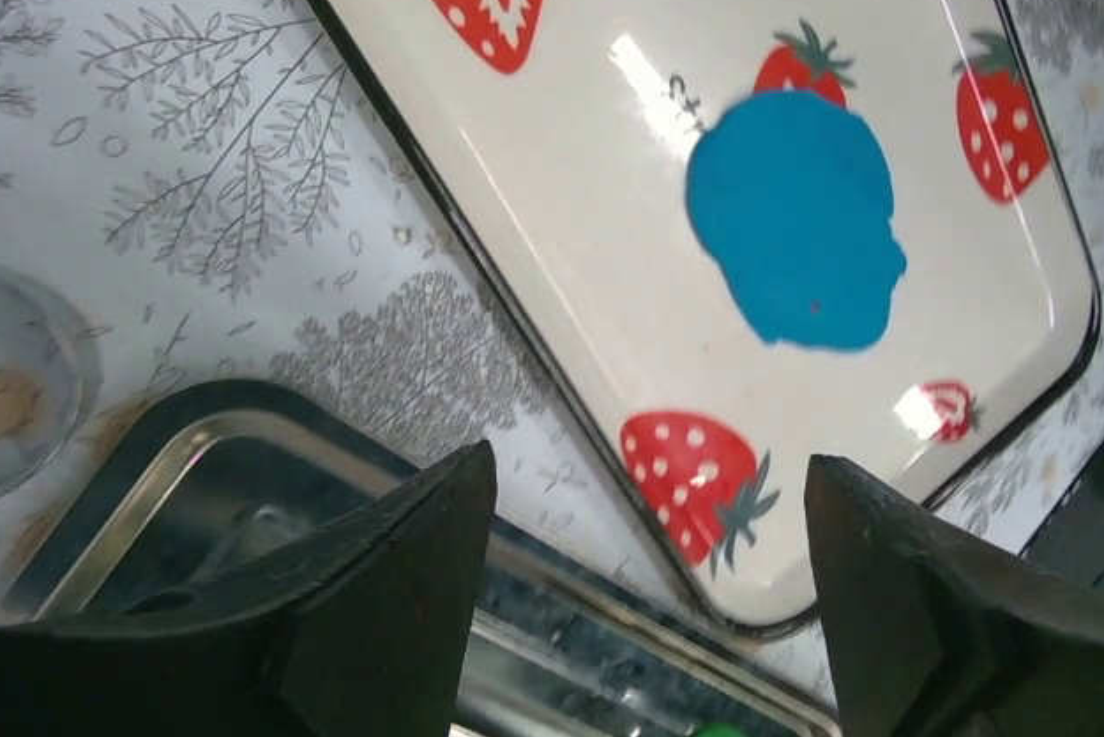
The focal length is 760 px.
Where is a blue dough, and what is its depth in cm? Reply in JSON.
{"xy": [788, 170], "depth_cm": 32.1}
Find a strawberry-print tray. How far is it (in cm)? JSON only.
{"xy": [719, 131], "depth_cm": 30.6}
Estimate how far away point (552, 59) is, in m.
0.276
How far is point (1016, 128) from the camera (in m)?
0.367
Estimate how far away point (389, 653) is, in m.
0.094
